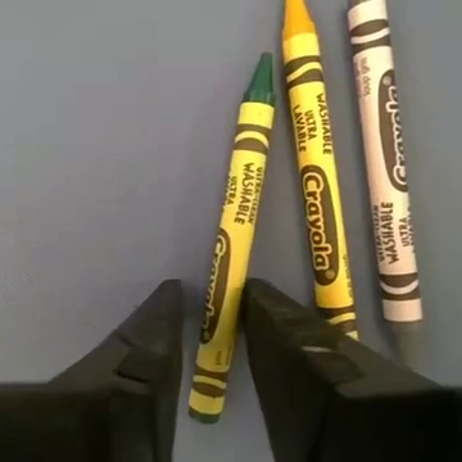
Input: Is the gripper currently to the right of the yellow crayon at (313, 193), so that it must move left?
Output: no
